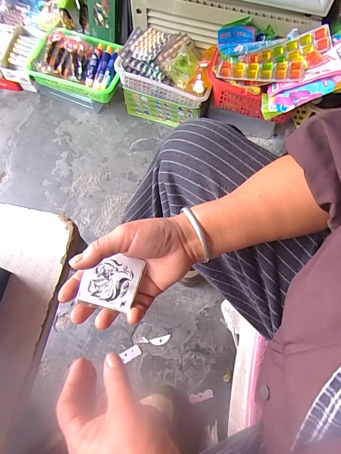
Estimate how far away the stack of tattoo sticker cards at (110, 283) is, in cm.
31.1
